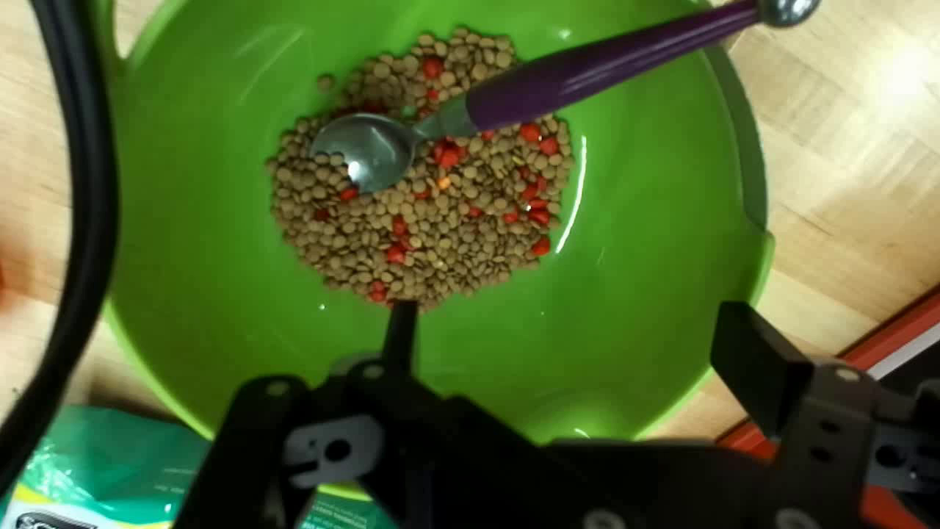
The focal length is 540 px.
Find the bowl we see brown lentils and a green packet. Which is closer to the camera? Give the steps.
Bowl we see brown lentils: pixel (440, 220), depth ≈ 22.3 cm
Green packet: pixel (111, 455), depth ≈ 25.0 cm
Compare the depths: 22.3 < 25.0
Closer: bowl we see brown lentils
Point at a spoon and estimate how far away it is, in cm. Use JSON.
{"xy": [565, 81], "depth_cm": 11.3}
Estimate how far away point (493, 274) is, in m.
0.238
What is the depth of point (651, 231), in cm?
20.2
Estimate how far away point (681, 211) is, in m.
0.184
